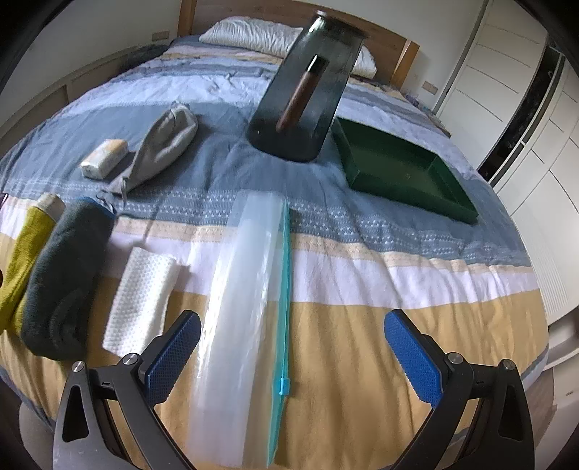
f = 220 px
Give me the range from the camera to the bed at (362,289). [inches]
8 inches

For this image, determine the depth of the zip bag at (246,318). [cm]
17 centimetres

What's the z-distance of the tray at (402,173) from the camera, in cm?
38 centimetres

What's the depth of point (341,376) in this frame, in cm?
16 centimetres

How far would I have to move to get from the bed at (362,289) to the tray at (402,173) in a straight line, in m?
0.29 metres

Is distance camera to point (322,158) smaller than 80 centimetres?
yes

